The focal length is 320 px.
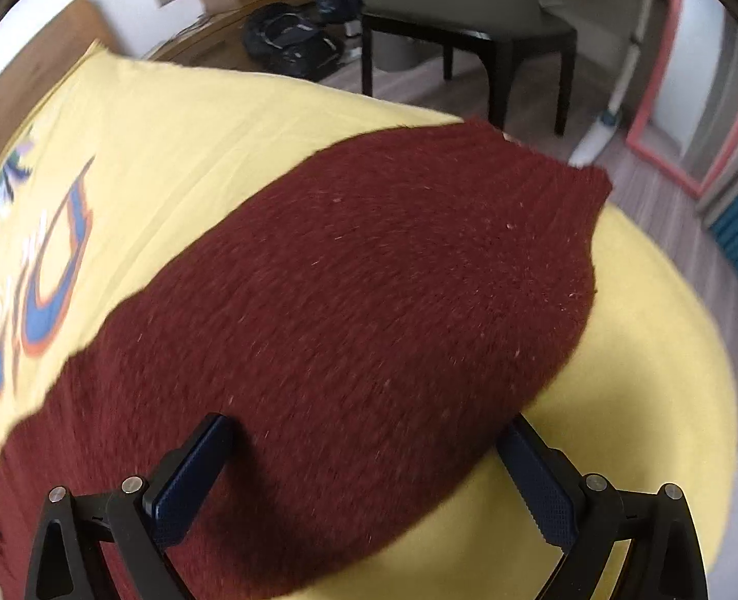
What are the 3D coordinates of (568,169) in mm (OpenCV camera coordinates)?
(108, -73, 139)

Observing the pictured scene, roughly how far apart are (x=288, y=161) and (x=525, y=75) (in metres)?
1.45

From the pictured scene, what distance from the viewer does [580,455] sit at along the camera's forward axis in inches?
3.48

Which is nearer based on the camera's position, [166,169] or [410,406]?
[410,406]

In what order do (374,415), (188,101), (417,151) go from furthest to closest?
(188,101)
(417,151)
(374,415)

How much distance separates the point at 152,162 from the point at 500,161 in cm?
25.9

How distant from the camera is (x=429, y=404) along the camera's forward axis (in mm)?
102

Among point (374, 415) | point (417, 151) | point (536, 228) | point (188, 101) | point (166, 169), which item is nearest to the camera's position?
point (374, 415)

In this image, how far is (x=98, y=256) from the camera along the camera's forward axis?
0.553ft

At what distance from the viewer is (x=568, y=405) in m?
0.10

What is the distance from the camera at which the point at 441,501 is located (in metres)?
0.09

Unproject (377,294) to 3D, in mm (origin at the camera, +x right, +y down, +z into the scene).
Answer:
(3, -2, 121)

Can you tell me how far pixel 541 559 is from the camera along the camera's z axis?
0.07 metres

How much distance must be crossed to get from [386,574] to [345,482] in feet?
0.13

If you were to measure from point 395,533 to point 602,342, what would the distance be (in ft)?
0.36

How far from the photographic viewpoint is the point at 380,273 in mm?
124

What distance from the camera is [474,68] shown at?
3.424 feet

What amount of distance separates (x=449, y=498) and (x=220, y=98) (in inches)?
13.30

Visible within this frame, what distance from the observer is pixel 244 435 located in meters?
0.10

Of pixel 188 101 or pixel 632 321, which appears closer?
pixel 632 321

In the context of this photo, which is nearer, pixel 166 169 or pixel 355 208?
pixel 355 208

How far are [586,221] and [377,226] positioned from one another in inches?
3.97

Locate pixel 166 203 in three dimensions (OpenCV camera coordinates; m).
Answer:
(-0.133, -0.066, 0.173)
